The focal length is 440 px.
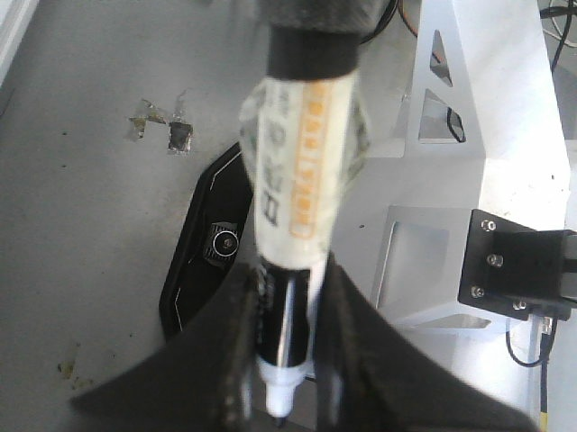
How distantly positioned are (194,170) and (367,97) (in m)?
0.549

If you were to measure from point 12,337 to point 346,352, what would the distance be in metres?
0.994

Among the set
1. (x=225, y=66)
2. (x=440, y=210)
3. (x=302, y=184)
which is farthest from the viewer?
(x=225, y=66)

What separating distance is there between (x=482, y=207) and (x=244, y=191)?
615mm

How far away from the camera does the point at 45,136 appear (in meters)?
0.931

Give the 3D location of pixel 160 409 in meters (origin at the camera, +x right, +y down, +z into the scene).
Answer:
(-0.015, 0.026, 0.054)

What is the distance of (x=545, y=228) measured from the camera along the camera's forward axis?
50.0 centimetres

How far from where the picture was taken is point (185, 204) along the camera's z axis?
1.023m

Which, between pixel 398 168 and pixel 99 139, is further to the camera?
pixel 99 139

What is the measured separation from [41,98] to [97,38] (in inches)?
7.19

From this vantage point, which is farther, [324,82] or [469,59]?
[469,59]

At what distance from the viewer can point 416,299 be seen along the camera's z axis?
38.5cm

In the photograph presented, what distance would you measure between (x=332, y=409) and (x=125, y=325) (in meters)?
0.961

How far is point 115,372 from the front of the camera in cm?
92.7

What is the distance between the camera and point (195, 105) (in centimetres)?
105.5

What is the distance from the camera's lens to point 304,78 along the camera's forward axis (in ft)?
0.247

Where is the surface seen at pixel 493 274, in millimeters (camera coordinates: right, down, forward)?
(154, 59, 335)

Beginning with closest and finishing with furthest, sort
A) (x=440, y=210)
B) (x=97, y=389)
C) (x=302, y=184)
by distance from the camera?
(x=97, y=389)
(x=302, y=184)
(x=440, y=210)

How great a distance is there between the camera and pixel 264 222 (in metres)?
0.097

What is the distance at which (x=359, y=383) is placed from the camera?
0.071 m

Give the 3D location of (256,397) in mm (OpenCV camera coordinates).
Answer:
(-8, 47, 104)

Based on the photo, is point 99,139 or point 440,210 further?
point 99,139
